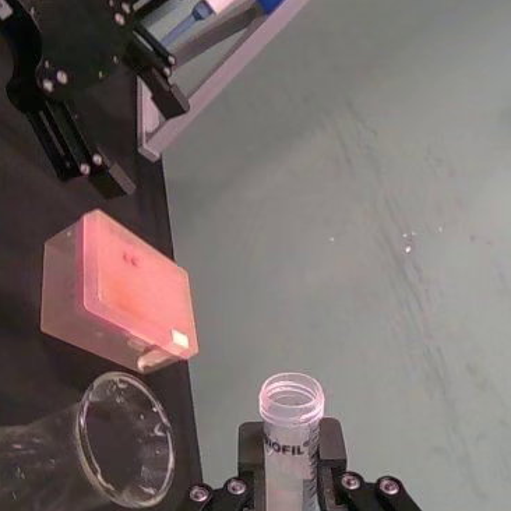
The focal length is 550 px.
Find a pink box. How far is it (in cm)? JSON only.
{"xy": [116, 300], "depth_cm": 37.6}
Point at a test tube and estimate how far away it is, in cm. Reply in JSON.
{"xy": [286, 468], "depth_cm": 14.7}
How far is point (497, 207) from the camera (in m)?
0.81
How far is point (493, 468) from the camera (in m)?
0.67
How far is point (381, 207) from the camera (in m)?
0.91
